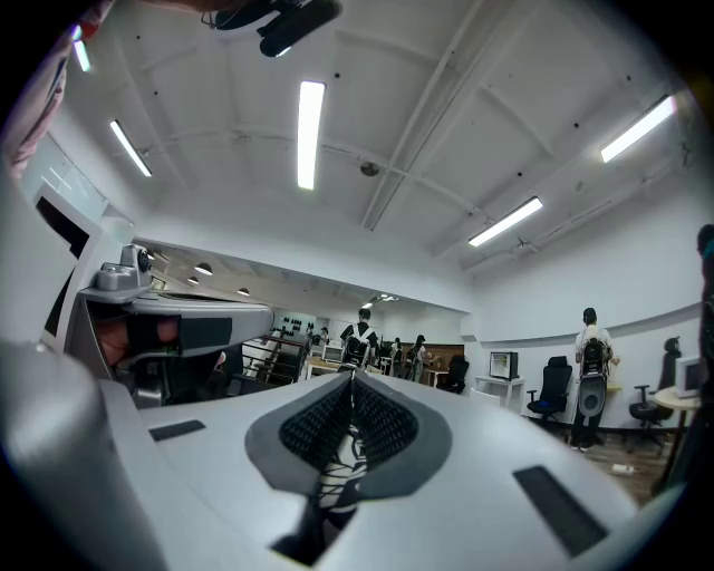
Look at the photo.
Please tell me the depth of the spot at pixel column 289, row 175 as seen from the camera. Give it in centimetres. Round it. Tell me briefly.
The camera is separated from the spot at pixel column 289, row 175 by 231 centimetres.
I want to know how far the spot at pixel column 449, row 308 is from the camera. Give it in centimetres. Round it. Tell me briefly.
The spot at pixel column 449, row 308 is at a depth of 318 centimetres.
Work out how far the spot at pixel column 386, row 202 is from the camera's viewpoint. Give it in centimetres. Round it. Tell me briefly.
From the lens, the spot at pixel column 386, row 202 is about 244 centimetres away.
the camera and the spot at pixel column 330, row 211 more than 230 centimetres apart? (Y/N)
Y
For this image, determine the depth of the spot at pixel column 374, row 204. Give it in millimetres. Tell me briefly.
The z-distance from the camera to the spot at pixel column 374, row 204 is 2629 millimetres.
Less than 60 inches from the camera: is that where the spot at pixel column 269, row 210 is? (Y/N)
N
